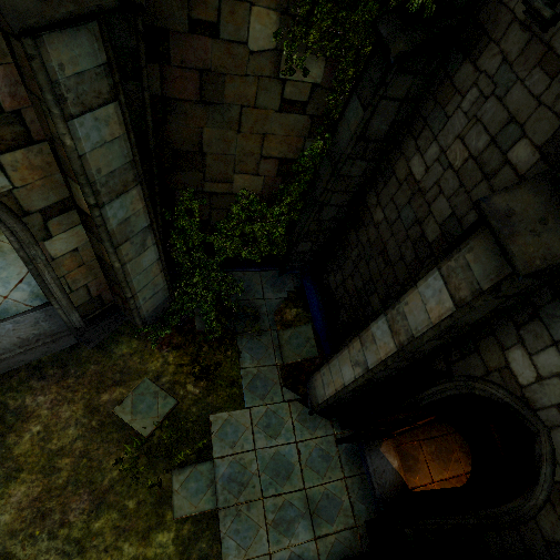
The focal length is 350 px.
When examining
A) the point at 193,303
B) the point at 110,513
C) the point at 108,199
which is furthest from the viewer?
the point at 193,303

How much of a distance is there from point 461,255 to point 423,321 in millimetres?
937

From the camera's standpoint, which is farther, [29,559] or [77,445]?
[77,445]

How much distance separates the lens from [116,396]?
6787mm

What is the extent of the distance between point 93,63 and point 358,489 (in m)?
7.53

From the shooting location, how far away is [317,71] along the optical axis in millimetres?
5735

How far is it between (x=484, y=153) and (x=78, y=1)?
4.49 metres

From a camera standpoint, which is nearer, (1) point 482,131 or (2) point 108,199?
(1) point 482,131

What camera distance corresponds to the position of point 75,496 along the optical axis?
19.1 feet

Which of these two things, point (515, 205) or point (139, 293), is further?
point (139, 293)

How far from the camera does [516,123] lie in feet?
12.8

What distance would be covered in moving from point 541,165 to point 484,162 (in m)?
0.75

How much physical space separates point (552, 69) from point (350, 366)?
175 inches

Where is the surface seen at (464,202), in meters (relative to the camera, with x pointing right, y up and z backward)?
(2.42, 1.01, -4.57)

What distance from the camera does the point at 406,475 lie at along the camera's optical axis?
6677mm

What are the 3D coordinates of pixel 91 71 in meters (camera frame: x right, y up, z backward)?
(-1.96, 2.17, -4.00)

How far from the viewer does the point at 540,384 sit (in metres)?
3.54

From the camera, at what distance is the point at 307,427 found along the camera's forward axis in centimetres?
694

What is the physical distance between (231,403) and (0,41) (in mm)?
5929

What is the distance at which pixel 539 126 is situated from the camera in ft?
12.0

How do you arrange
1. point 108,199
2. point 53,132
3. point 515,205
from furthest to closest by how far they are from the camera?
point 108,199, point 53,132, point 515,205

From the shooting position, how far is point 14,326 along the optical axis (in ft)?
22.2

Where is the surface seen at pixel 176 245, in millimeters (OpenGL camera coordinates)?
(-2222, 722, -7976)
